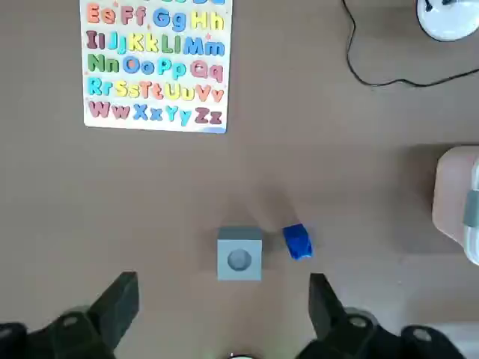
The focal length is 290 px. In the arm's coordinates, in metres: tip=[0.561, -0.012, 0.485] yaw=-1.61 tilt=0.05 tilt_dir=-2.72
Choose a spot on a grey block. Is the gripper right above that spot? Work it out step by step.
Grey block: pixel (240, 243)
Going straight down, the gripper lands at: (235, 168)
Offset right in the picture ≈ 0.010 m
Offset up in the picture ≈ -0.143 m
Picture right, in the arm's axes = (cos(yaw), sin(yaw)) = (cos(-1.61), sin(-1.61)) = (-0.039, -0.999)
Picture up, in the arm's axes = (-sin(yaw), cos(yaw)) = (0.999, -0.039)
Move = offset right × picture right + offset up × picture up = 0.010 × (-0.039, -0.999) + (-0.143) × (0.999, -0.039) = (-0.143, -0.004) m
New position = tip + move = (0.561, -0.012) + (-0.143, -0.004) = (0.418, -0.016) m
Distance to move = √((-0.143)² + (-0.004)²) = 0.143 m
Lined up (within 0.02 m)? 0.143 ≥ 0.02, so no
